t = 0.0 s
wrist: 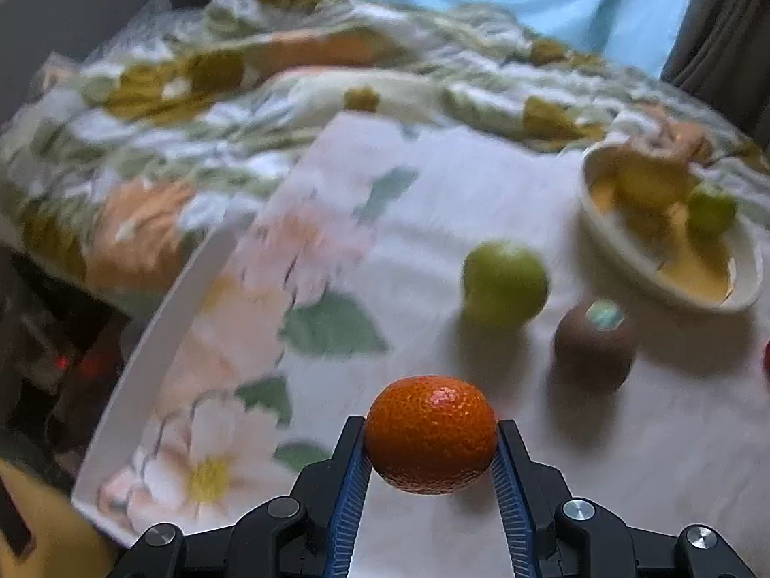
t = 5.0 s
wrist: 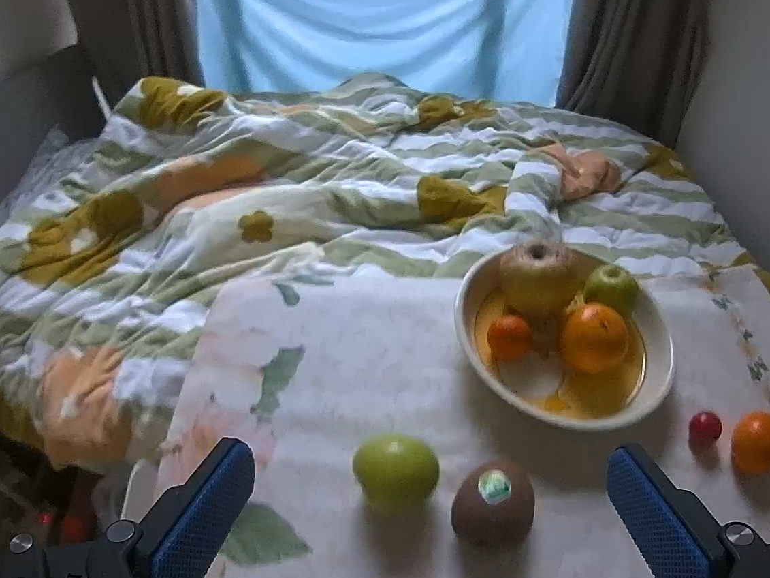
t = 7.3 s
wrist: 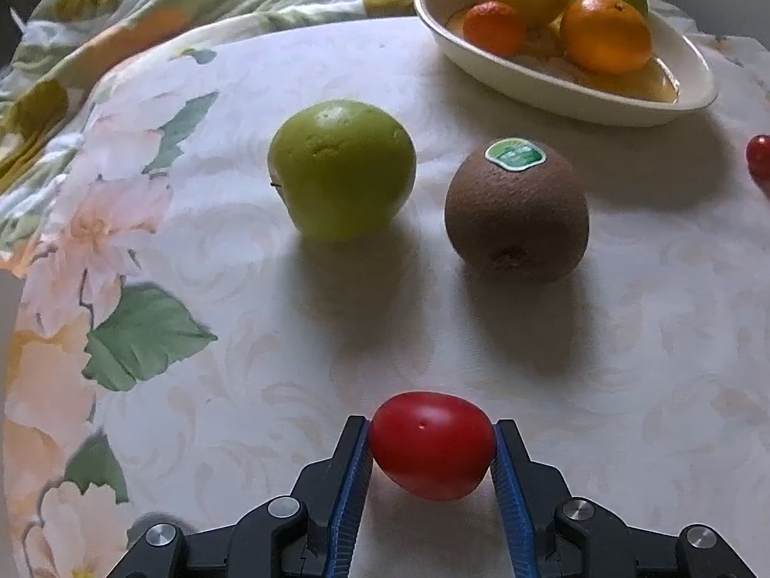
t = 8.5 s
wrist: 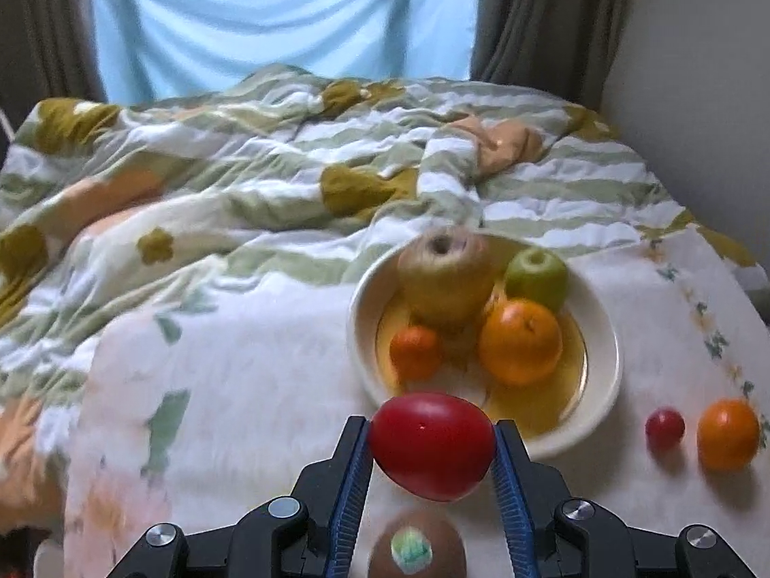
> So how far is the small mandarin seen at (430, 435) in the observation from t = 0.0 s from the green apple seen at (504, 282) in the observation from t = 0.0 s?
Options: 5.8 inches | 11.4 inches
5.8 inches
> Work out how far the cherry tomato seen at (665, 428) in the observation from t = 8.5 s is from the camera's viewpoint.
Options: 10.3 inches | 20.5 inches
10.3 inches
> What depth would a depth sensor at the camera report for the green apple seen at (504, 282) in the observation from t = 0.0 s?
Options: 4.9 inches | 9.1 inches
9.1 inches
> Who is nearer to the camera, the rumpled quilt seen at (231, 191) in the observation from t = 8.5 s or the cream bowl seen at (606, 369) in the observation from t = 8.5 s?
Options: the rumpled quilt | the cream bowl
the cream bowl
